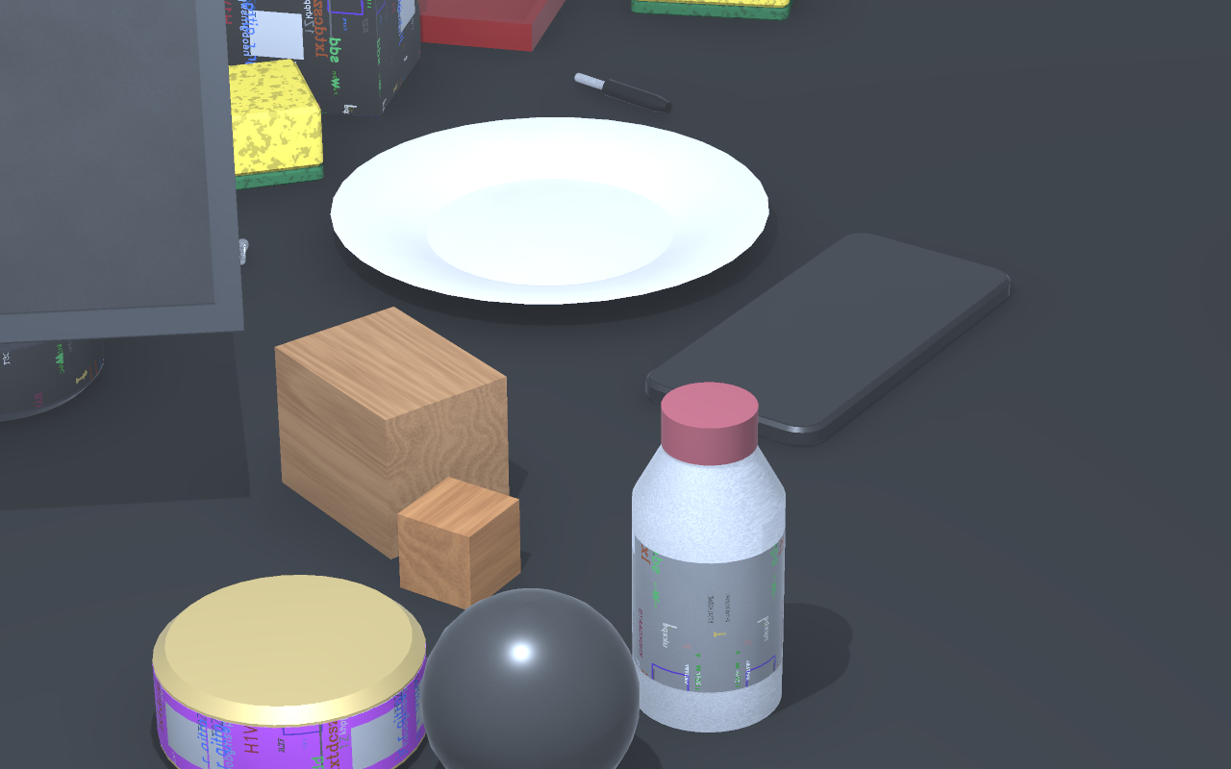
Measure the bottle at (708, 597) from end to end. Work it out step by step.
Physical size ~ 11.2 cm
Endpoints: (708, 383), (708, 731)
Size in the image = 731 - 383 = 348 px
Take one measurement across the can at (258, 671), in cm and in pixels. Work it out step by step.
Physical size ~ 8.3 cm
Endpoints: (153, 671), (423, 671)
Size in the image = 423 - 153 = 270 px
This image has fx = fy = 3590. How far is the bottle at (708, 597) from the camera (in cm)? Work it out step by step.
Distance = focal length * physical size / size in the image = 3590 * 11.2 / 348 = 115.5 cm
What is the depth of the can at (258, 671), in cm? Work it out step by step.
Distance = focal length * physical size / size in the image = 3590 * 8.3 / 270 = 110.4 cm
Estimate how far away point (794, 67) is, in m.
1.603
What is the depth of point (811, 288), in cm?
138.9
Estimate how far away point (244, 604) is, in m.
1.134
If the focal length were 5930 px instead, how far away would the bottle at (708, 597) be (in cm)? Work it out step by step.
Distance = focal length * physical size / size in the image = 5930 * 11.2 / 348 = 190.9 cm
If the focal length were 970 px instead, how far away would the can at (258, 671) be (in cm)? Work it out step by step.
Distance = focal length * physical size / size in the image = 970 * 8.3 / 270 = 29.8 cm
